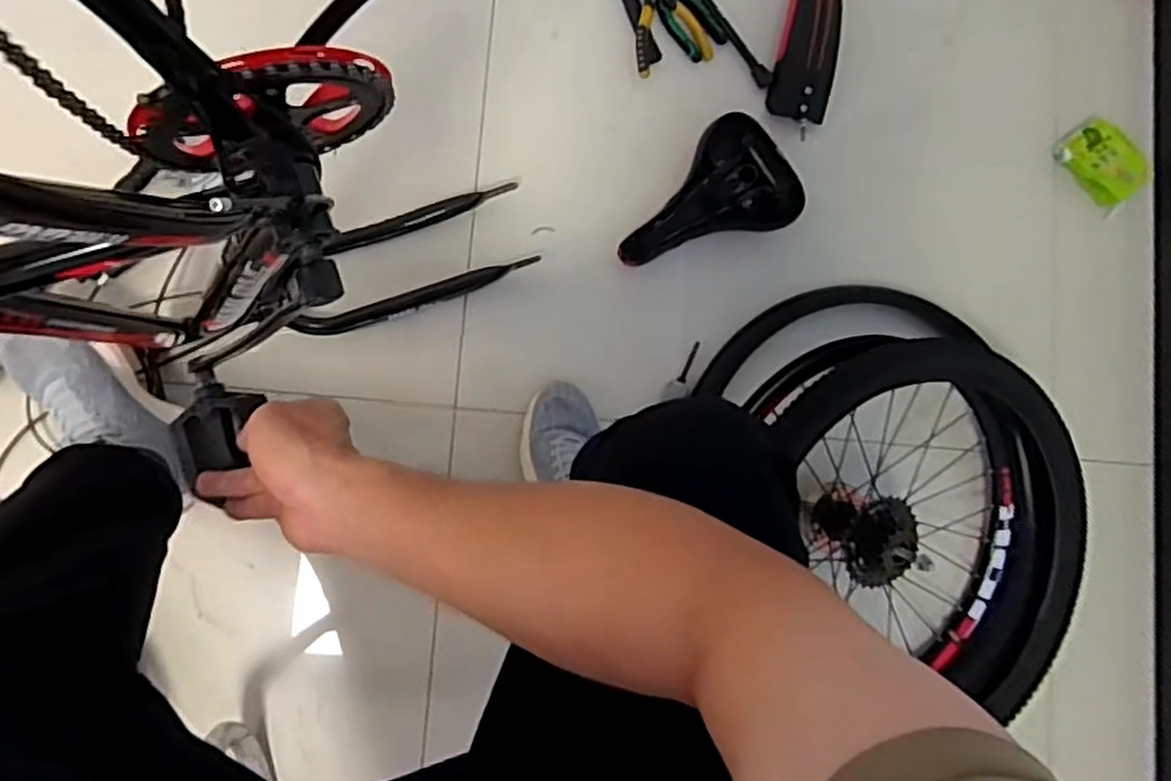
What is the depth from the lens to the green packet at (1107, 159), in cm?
99.8
